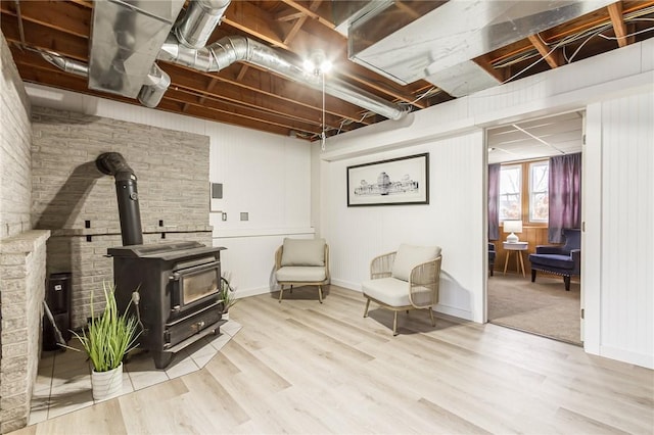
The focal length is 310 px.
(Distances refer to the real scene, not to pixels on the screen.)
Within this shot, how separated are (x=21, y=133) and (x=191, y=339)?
225 cm

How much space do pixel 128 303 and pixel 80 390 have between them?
666mm

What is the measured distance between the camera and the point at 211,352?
275cm

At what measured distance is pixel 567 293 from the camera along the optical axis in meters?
4.81

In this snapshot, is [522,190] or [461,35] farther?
[522,190]

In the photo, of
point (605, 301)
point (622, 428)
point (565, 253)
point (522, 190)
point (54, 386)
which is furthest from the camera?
point (522, 190)

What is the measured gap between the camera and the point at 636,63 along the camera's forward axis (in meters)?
2.40

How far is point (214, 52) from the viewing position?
2371 mm

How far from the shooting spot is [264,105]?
3.83m

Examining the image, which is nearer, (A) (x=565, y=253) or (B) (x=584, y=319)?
(B) (x=584, y=319)

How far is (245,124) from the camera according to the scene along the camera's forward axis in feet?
15.2

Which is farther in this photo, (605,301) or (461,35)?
(605,301)

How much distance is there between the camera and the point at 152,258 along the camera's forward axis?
246 centimetres

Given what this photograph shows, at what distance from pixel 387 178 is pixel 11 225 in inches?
154

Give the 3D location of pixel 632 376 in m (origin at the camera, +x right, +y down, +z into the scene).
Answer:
(2.29, 1.19, 2.30)

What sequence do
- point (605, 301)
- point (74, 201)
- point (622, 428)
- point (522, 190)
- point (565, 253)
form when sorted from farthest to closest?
point (522, 190), point (565, 253), point (74, 201), point (605, 301), point (622, 428)

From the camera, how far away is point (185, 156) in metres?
4.06

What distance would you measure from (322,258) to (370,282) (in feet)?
4.00

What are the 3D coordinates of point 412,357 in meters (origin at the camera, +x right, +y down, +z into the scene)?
(0.73, 1.20, 2.63)

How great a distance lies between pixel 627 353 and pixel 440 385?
66.1 inches

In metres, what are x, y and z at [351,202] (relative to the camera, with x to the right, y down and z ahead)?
(0.39, -0.24, 4.96)

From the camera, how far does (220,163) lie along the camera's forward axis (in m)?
4.44

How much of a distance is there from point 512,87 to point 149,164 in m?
4.14
